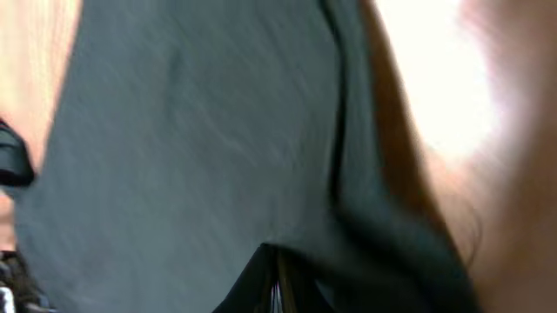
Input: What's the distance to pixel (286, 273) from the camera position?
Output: 0.070 m
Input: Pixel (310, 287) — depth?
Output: 0.063 m
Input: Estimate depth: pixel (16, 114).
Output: 0.248 m
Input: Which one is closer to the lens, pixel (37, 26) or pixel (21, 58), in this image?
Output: pixel (37, 26)
